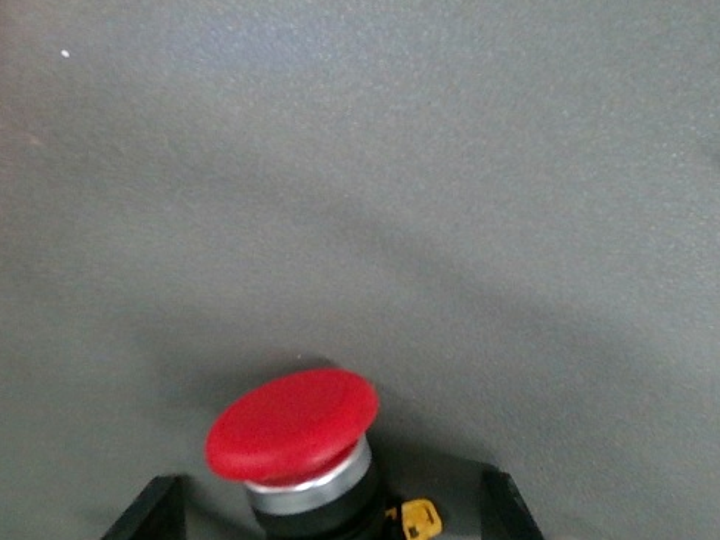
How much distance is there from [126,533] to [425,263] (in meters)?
0.089

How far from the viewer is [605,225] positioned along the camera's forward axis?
5.22 inches

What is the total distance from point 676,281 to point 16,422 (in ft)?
0.562

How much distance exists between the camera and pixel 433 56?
12.8 centimetres

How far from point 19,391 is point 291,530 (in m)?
0.084

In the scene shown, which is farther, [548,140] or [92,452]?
[92,452]

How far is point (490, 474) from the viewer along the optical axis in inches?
5.67

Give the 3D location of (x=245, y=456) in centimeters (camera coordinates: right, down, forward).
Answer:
(-2.3, 3.8, 11.4)

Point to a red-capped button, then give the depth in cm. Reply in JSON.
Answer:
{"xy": [292, 421], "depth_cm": 12.0}

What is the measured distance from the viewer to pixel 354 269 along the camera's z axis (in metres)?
0.138

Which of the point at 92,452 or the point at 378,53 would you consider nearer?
the point at 378,53

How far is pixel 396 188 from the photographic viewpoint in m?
0.133

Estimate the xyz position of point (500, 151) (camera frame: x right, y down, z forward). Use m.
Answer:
(0.032, -0.027, 0.131)

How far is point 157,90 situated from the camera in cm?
13.2

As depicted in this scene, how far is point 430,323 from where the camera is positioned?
0.457 ft

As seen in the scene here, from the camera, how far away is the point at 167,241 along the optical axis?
13.9 centimetres
